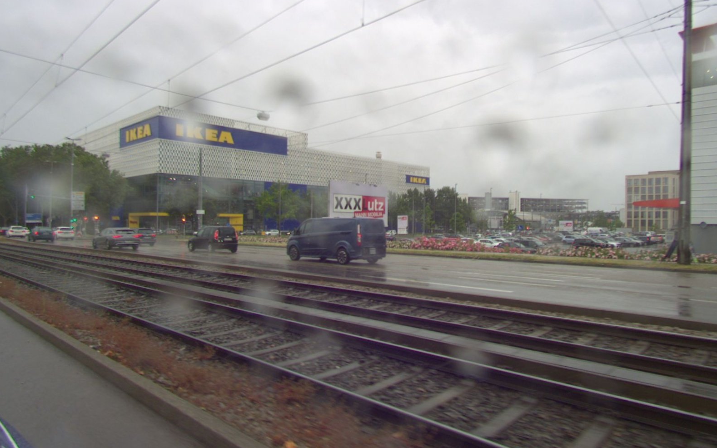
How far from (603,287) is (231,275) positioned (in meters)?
10.6

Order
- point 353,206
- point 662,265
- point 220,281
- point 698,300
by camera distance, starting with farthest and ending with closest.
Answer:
point 353,206 > point 662,265 > point 220,281 > point 698,300

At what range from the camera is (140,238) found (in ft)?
95.8

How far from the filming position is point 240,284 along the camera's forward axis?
12.9 meters

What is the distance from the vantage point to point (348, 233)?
18.7 metres

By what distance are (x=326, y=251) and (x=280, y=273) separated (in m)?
5.20

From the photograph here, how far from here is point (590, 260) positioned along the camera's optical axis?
2172cm

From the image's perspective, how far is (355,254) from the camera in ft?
60.1

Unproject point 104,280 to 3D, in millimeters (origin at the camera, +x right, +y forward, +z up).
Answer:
(-7229, 13155, -1565)

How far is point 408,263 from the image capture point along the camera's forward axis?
1957cm

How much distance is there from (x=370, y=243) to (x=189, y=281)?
7.47m

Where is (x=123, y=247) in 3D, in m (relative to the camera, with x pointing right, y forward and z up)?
(-14.63, 28.71, -1.39)

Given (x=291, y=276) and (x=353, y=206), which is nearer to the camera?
(x=291, y=276)

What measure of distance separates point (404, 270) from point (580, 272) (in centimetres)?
639

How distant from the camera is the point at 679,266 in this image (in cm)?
1897

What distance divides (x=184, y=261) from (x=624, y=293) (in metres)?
16.1

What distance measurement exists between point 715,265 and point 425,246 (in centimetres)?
1853

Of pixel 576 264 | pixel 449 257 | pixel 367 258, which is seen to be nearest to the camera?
pixel 367 258

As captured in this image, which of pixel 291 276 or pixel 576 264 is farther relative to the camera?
pixel 576 264

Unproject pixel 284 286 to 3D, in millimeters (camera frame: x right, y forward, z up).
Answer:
(-1966, 12100, -1619)

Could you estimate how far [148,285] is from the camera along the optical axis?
1237 cm

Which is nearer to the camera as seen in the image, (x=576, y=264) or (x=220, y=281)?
(x=220, y=281)

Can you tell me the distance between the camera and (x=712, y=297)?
1017cm
